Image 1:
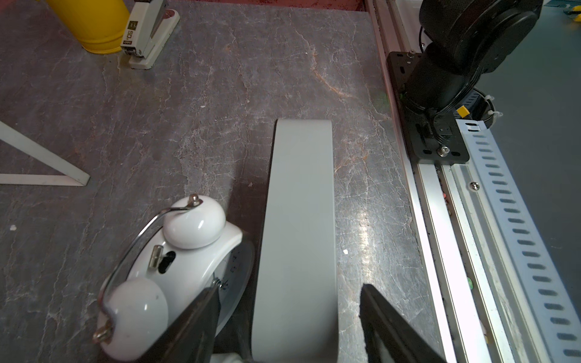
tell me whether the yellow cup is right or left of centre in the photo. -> left
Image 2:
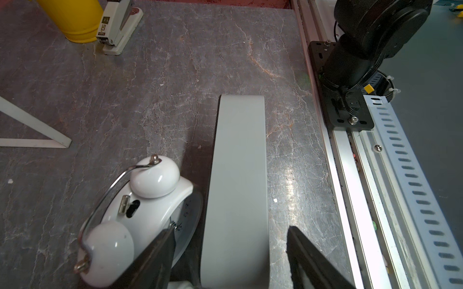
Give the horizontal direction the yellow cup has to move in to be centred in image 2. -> right
